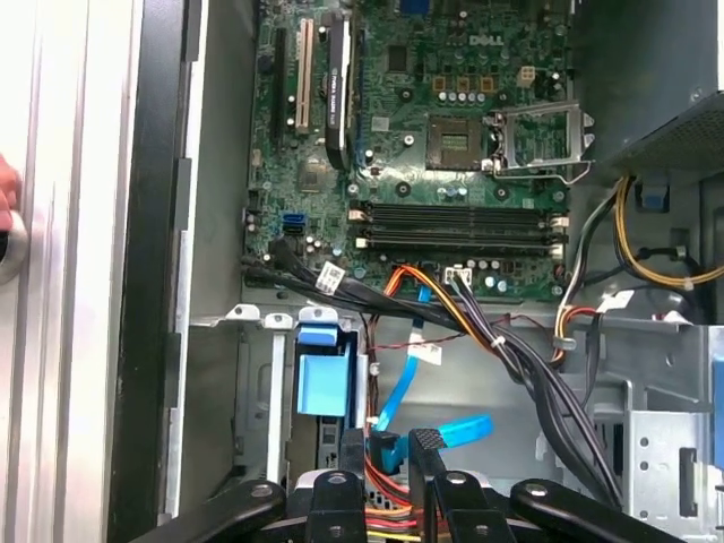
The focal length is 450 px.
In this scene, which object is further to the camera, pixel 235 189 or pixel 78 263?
pixel 78 263

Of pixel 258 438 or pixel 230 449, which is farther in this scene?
pixel 258 438

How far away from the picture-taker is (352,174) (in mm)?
347

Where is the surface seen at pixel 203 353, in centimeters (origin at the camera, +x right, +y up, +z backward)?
(-9.7, -4.8, -27.9)

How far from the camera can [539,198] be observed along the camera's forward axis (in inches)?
13.40

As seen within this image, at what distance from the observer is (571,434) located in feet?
0.77

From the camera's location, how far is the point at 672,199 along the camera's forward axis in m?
0.35

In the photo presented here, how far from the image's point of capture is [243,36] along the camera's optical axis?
1.064 feet

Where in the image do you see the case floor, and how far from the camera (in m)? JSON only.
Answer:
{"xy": [520, 462], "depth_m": 0.347}

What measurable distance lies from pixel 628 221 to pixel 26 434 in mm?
513

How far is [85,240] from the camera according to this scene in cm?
37.2

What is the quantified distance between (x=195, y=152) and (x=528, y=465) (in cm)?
32.3

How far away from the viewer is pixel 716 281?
31.7 cm

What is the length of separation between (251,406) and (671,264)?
344 millimetres

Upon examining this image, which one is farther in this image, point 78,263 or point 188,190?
point 78,263

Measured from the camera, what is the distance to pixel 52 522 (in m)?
0.36

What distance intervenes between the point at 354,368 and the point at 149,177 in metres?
0.12

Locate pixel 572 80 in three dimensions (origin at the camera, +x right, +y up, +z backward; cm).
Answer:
(16.5, 15.2, -34.4)
